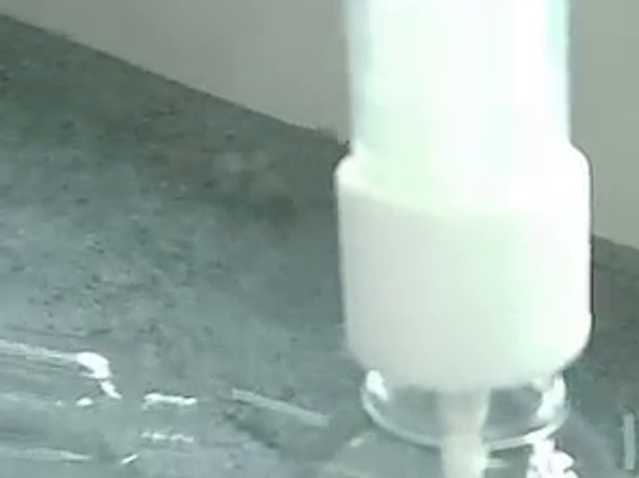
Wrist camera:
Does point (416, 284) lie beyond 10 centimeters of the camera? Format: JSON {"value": false}
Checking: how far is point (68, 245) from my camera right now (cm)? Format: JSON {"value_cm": 40.6}
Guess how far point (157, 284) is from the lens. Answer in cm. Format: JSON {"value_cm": 39.0}
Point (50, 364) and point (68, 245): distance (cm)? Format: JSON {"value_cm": 7.9}
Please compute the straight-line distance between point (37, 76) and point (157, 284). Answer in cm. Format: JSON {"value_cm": 20.6}
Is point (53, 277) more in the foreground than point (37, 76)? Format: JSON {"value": true}
